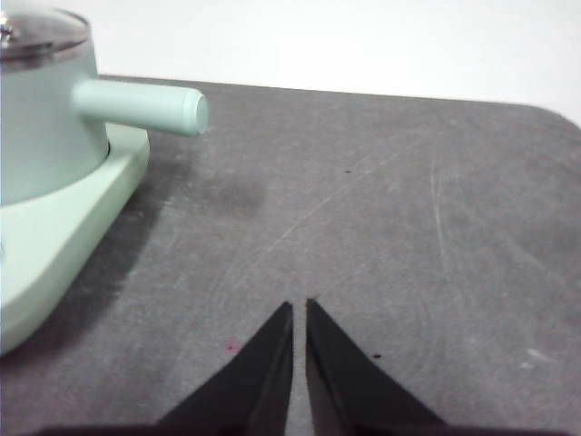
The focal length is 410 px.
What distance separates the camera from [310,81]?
0.682m

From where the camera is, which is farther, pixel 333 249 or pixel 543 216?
pixel 543 216

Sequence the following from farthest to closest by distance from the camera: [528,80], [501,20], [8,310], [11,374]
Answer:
[528,80]
[501,20]
[11,374]
[8,310]

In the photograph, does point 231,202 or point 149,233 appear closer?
point 149,233

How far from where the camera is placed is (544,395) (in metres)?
0.238

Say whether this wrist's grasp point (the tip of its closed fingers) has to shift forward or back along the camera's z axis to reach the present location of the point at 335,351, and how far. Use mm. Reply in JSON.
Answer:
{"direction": "back", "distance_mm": 33}

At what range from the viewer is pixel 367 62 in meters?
0.663

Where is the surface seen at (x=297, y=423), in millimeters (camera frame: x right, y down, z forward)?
(0, 109, 216)

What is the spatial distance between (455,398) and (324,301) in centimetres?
9.9

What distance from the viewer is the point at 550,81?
0.670m

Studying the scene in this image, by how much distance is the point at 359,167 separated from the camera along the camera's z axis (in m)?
0.463

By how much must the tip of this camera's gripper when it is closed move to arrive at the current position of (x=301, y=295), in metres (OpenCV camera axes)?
(0.002, 0.026, 0.167)

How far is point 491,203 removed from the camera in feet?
1.370

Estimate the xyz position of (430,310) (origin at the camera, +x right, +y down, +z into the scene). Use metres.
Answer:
(0.093, 0.065, 0.287)

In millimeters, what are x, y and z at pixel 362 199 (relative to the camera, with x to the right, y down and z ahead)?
(64, -17, 406)

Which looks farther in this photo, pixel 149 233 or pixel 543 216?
pixel 543 216

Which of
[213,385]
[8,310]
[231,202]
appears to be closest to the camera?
[213,385]

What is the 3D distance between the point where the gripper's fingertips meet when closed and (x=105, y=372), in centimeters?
16.2

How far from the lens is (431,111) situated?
0.645 metres

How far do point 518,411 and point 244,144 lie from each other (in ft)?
1.234

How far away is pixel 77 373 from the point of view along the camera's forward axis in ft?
0.746

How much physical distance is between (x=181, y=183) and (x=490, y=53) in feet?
1.760

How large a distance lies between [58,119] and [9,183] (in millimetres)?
49

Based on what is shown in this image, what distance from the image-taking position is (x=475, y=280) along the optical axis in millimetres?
318

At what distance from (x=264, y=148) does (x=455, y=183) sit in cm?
21.9

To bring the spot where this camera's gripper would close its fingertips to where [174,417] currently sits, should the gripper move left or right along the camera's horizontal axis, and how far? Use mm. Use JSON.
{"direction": "left", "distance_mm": 22}
